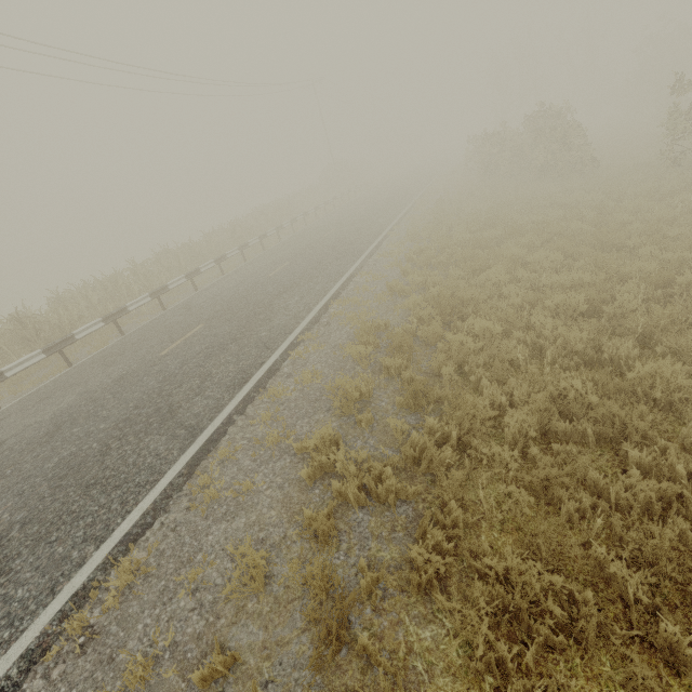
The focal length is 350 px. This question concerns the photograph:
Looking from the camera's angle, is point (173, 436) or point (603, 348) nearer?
point (603, 348)

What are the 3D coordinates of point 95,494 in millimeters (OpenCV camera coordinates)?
(-3753, 2229, 5188)

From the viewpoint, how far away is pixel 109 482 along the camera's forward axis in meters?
5.35

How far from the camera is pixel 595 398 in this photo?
4246 mm

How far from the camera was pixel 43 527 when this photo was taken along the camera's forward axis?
15.9 ft

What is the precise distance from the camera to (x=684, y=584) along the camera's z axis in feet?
8.99

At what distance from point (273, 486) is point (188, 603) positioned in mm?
1528

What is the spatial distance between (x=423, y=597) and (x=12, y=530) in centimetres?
570

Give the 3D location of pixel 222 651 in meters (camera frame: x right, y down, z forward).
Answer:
(-1.15, 2.85, 3.22)

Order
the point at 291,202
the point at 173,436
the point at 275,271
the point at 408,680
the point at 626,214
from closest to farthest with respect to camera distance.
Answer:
the point at 408,680 < the point at 173,436 < the point at 626,214 < the point at 275,271 < the point at 291,202

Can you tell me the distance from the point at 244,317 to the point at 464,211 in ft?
40.7

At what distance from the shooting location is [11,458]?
6.51 meters

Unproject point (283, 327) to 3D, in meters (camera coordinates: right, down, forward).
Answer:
(-1.65, -0.50, 9.18)

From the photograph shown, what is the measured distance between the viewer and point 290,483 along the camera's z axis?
476cm

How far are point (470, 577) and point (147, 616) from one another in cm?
339

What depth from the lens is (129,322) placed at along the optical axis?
1391 centimetres

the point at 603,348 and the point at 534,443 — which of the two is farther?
the point at 603,348

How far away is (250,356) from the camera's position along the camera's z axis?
8.10m

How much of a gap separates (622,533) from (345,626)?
2.71 meters

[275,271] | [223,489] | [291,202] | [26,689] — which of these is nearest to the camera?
[26,689]

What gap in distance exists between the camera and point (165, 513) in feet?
15.7

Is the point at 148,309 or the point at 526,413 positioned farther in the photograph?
the point at 148,309
